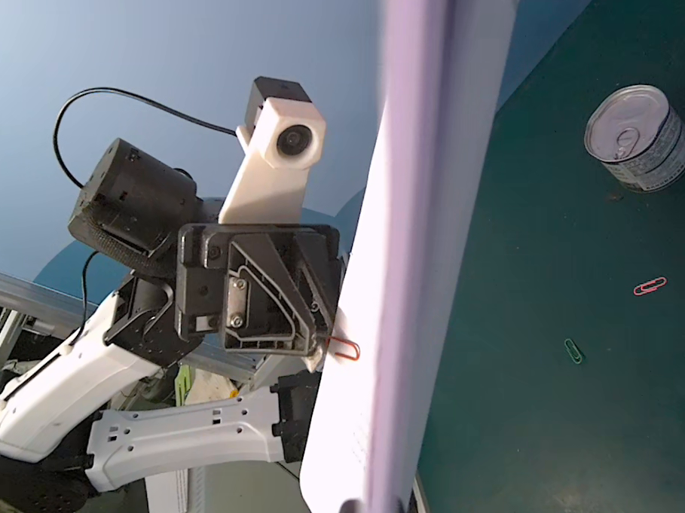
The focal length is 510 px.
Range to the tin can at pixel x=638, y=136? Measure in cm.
The camera sees the tin can at pixel x=638, y=136 at a depth of 46.3 centimetres.

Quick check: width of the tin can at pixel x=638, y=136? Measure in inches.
The true width of the tin can at pixel x=638, y=136 is 3.8 inches.

